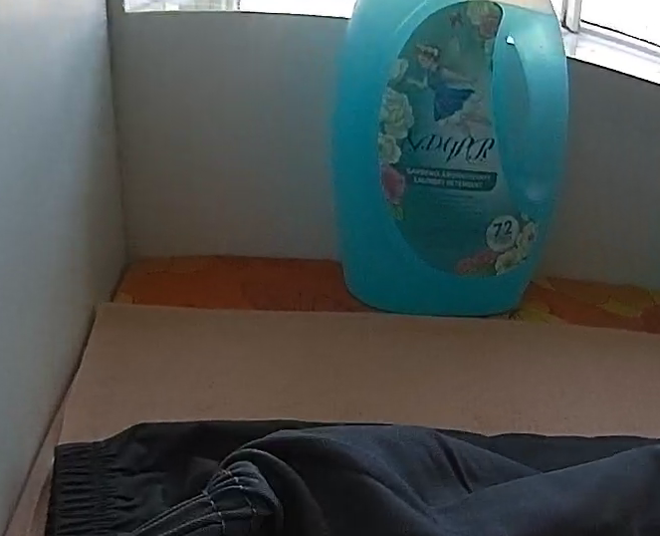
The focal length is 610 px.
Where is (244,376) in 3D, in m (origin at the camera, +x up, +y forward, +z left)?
(-0.059, 0.327, 0.046)

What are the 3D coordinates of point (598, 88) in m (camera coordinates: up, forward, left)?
(0.144, 0.429, -0.212)

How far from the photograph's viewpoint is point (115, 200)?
16.29 inches

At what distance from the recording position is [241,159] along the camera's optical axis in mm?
429

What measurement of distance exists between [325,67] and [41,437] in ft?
0.963

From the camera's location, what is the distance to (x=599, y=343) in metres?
0.412

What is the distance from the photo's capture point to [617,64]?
435 mm

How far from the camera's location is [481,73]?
34.7 cm

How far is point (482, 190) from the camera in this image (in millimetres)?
380

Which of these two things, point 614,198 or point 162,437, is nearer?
point 162,437

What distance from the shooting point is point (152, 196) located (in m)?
0.437

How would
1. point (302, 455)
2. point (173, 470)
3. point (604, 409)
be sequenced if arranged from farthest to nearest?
point (604, 409) → point (173, 470) → point (302, 455)

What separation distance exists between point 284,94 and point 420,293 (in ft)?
0.527

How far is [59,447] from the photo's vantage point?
239 millimetres

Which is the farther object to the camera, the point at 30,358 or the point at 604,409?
the point at 604,409

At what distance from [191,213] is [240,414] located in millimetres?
196

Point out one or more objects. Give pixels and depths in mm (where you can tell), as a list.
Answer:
- tan cloth-covered counter [386, 370]: 349 mm
- dark grey fabric pants [536, 529]

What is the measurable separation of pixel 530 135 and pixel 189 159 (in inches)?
9.21
